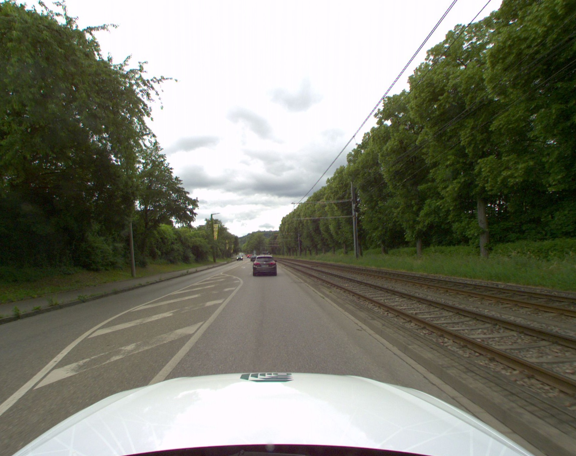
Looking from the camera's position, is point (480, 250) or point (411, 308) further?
point (480, 250)

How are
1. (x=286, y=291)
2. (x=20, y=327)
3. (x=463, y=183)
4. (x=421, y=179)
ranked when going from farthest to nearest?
(x=421, y=179), (x=463, y=183), (x=286, y=291), (x=20, y=327)

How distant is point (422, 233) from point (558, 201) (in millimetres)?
10664

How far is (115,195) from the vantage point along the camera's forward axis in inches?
678

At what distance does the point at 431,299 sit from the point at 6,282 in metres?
17.5

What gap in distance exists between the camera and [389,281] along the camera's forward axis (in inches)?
655

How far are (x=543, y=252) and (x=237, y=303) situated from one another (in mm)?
15454

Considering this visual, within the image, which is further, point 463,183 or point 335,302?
point 463,183

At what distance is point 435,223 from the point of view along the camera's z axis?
26.2m

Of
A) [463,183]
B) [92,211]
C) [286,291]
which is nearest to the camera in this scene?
[286,291]

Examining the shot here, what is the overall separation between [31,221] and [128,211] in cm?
480

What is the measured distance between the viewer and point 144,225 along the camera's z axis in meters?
33.9

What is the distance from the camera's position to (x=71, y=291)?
14362 mm

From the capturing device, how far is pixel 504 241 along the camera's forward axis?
67.4ft

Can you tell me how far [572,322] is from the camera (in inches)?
273

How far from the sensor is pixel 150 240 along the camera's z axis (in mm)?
30298

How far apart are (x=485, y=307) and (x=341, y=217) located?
116 ft

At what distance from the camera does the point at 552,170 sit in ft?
49.5

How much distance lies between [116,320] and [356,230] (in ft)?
115

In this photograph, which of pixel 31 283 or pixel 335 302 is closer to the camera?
pixel 335 302

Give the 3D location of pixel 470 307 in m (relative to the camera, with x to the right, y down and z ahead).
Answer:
(4.87, 2.14, 8.74)

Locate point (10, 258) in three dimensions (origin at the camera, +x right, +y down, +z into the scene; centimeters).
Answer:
(-1411, 151, 1471)

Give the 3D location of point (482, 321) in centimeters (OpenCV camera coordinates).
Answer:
(433, 209, 730)
